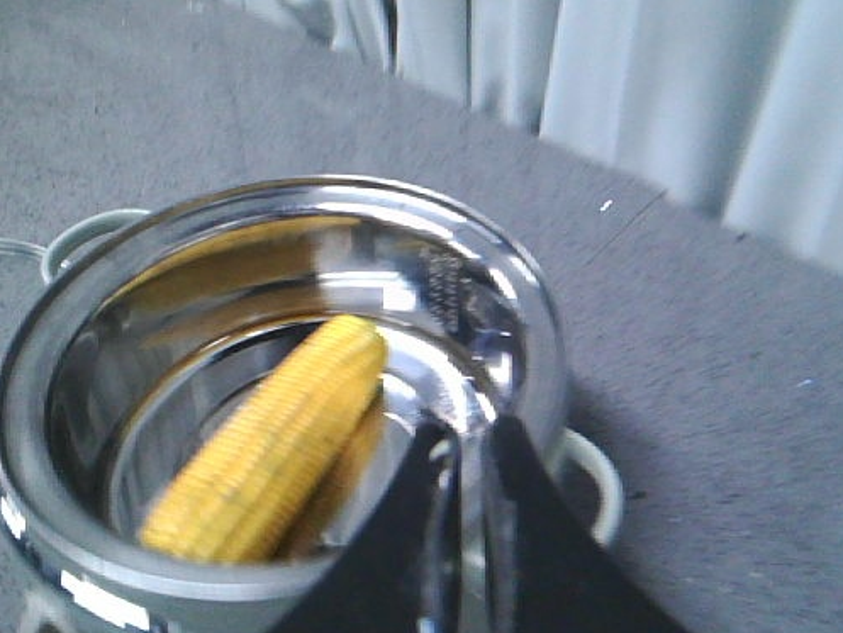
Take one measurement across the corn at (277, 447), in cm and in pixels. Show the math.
Real span ~ 5.0 cm
Opposite edges: (231, 416), (321, 478)
Span in pixels = sqrt((321 - 231)**2 + (478 - 416)**2) = 109 px
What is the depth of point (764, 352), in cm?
53.2
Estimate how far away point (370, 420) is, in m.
0.421
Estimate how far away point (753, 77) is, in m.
0.585
